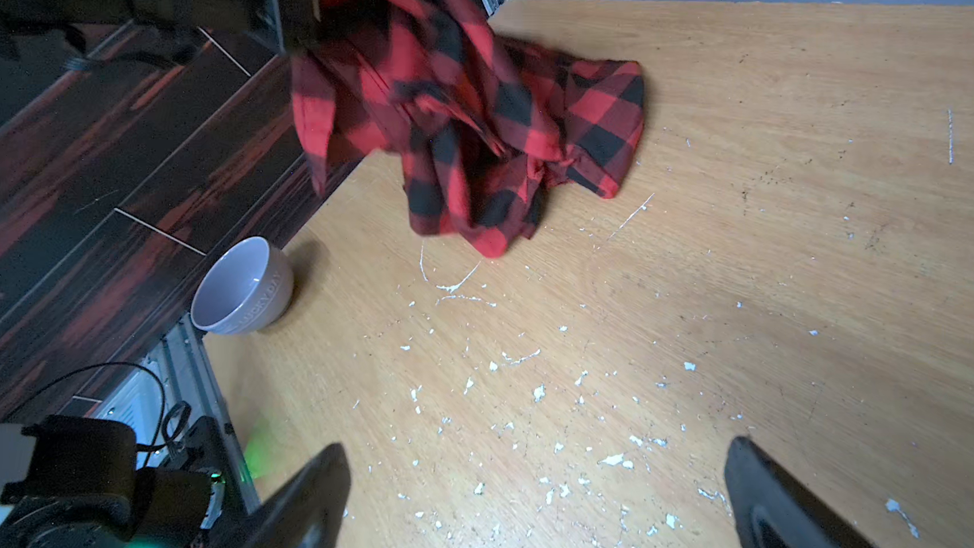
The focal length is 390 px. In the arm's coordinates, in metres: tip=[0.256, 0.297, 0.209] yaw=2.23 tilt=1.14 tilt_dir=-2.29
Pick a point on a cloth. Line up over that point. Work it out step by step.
Cloth: at (501, 119)
Going straight down, the gripper lands at: (646, 508)
Error right in the image ≈ -0.059 m
Error up in the image ≈ 0.267 m
Image right, in the arm's axes = (cos(yaw), sin(yaw)) = (cos(2.23), sin(2.23)) = (-0.612, 0.790)
Image up, in the arm's axes = (-sin(yaw), cos(yaw)) = (-0.790, -0.612)
Move = error right × image right + error up × image up = -0.059 × (-0.612, 0.790) + 0.267 × (-0.790, -0.612) = (-0.175, -0.210) m
Target = tip + move = (0.256, 0.297) + (-0.175, -0.210) = (0.081, 0.087) m
Length of the move = √((-0.175)² + (-0.210)²) = 0.273 m
Lined up before moving (within 0.02 m)? 0.273 ≥ 0.02, so no
